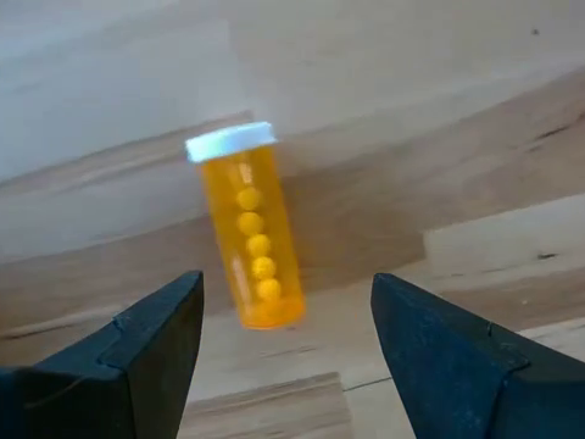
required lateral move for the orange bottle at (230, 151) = Left
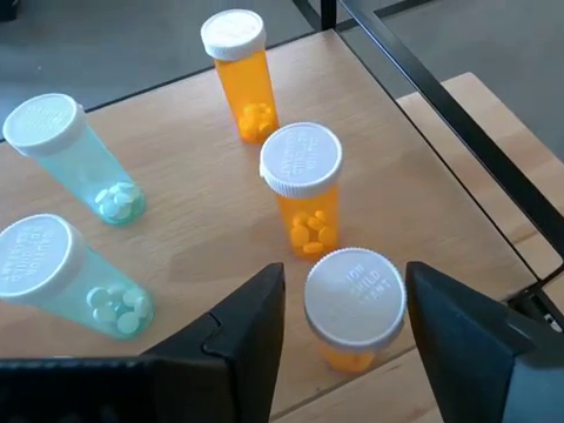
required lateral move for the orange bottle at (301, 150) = Left
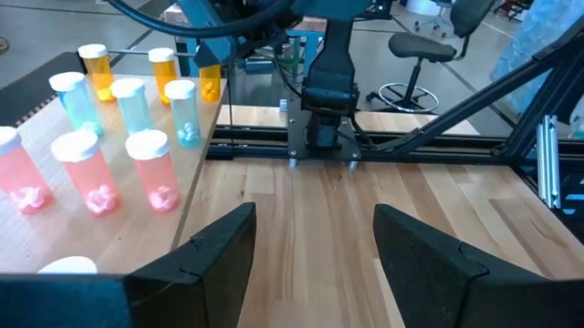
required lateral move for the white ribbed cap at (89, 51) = Left
